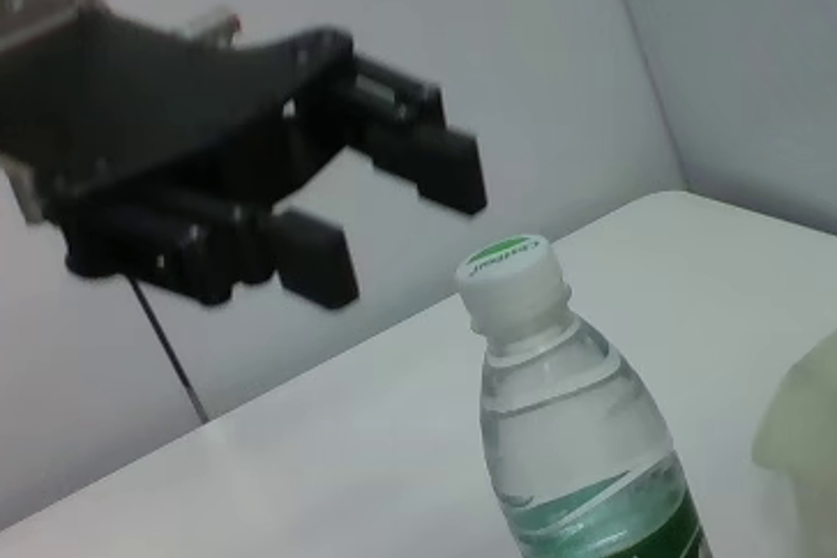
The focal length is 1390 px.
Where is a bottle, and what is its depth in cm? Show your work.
Location: (577, 441)
Opposite edges: (511, 526), (676, 460)
Apparent size = √((676 - 511)² + (526 - 460)²) = 178 px
True size ≈ 5.6 cm
Depth = focal length × true size / apparent size = 1390 × 5.6 / 178 = 43.7 cm
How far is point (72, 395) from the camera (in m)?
0.84
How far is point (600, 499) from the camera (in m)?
0.43
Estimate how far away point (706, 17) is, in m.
0.84
